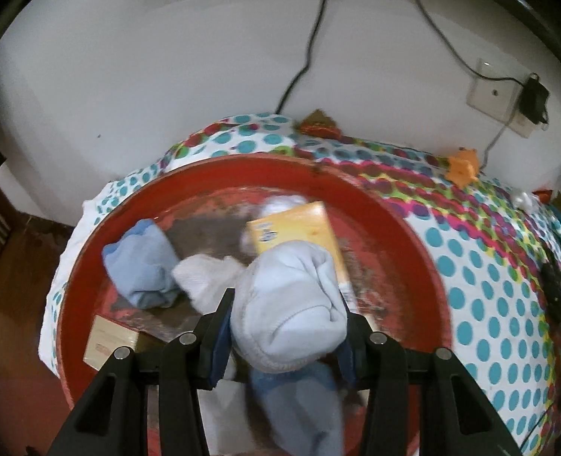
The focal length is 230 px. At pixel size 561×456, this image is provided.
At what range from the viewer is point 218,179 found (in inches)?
9.64

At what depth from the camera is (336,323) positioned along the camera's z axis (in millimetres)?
83

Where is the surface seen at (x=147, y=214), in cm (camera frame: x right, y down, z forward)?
(-14.4, -1.5, 21.9)

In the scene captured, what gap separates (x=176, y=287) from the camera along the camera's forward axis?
162 millimetres

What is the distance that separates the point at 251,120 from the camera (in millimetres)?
309

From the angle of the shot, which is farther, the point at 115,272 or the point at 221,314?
the point at 115,272

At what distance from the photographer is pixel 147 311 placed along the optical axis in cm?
16.7

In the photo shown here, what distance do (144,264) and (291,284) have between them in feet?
0.391

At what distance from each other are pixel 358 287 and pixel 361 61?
0.288m

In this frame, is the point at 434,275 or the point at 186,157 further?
the point at 186,157

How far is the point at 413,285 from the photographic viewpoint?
0.548ft

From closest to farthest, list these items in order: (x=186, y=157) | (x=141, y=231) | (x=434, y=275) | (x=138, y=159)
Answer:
(x=434, y=275) → (x=141, y=231) → (x=186, y=157) → (x=138, y=159)

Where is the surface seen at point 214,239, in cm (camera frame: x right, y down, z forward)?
(-6.3, 1.1, 21.4)

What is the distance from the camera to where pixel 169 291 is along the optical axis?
0.154 meters

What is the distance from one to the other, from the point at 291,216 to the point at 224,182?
0.424ft

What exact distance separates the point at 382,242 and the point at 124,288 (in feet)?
0.736

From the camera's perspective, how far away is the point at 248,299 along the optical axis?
0.092 m
